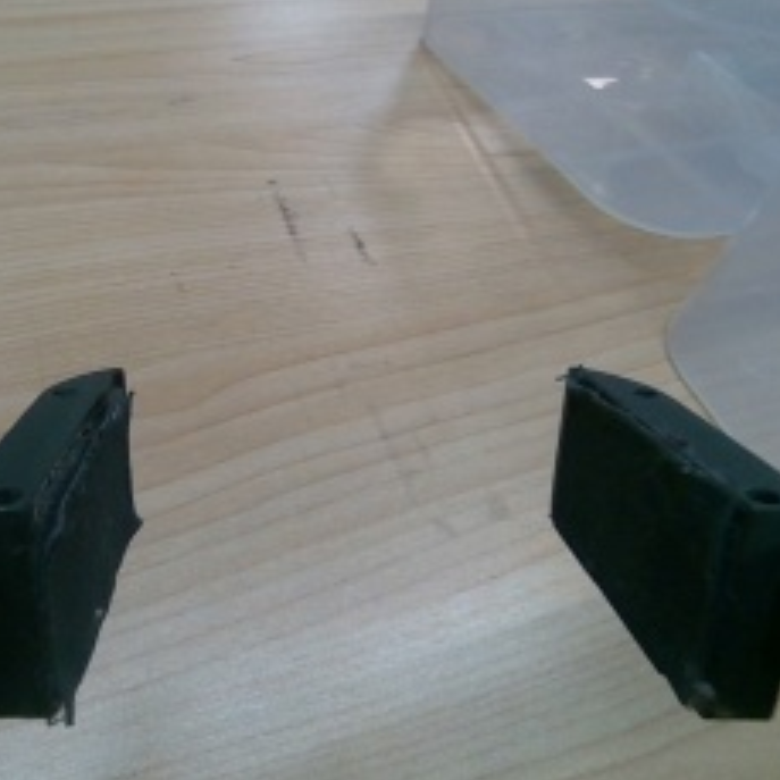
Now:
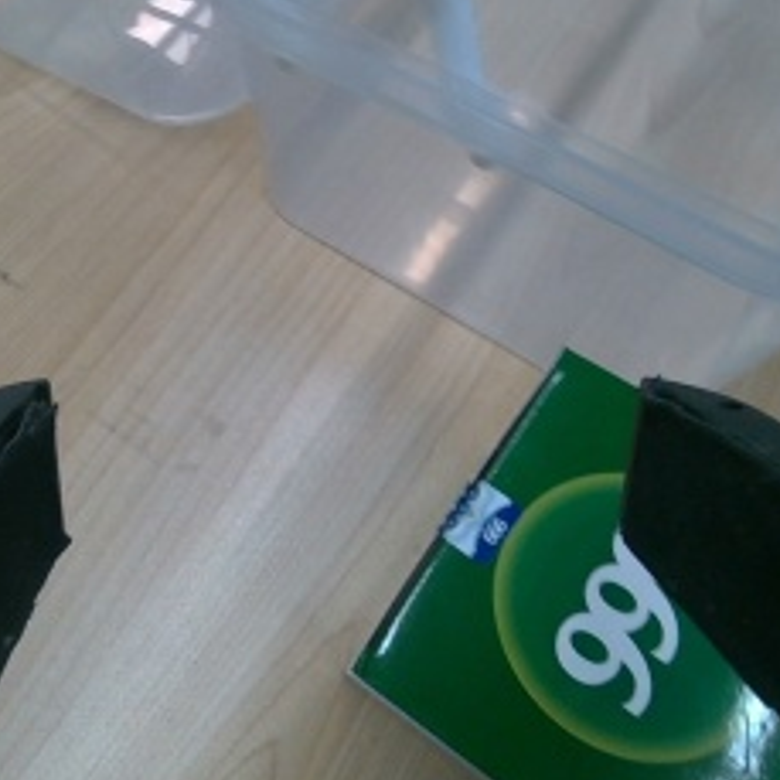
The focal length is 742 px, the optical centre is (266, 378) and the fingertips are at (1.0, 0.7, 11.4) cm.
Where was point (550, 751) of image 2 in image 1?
out of view
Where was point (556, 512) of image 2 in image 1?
out of view
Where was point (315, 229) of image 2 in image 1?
[704, 397]
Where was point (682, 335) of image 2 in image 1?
out of view
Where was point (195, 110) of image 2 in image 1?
[649, 222]
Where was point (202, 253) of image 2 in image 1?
[569, 344]
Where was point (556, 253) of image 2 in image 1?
out of view
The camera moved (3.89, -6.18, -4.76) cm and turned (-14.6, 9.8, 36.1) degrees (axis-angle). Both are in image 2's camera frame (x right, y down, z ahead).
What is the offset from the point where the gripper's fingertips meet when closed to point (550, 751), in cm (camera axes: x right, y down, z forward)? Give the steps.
In image 1: out of view, so can't triangulate
Depth by eye ≈ 13.7 cm
Right of the camera = (x - centre x) × depth / focal length = (550 - 266) × 13.7 / 742 = 5.2 cm
Down from the camera = (y - centre y) × depth / focal length = (751 - 378) × 13.7 / 742 = 6.9 cm
From the fingertips = (right, down, depth) - fingertips = (5.2, 6.9, 13.7) - (1.0, 0.7, 11.4) = (4.2, 6.2, 2.3) cm
Between the fingers? no
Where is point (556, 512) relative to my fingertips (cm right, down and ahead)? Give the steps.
In image 1: out of view, so can't triangulate
Depth by eye ≈ 15.3 cm
Right of the camera = (x - centre x) × depth / focal length = (556 - 266) × 15.3 / 742 = 6.0 cm
Down from the camera = (y - centre y) × depth / focal length = (512 - 378) × 15.3 / 742 = 2.8 cm
From the fingertips = (right, down, depth) - fingertips = (6.0, 2.8, 15.3) - (1.0, 0.7, 11.4) = (5.0, 2.1, 3.9) cm
Between the fingers? no
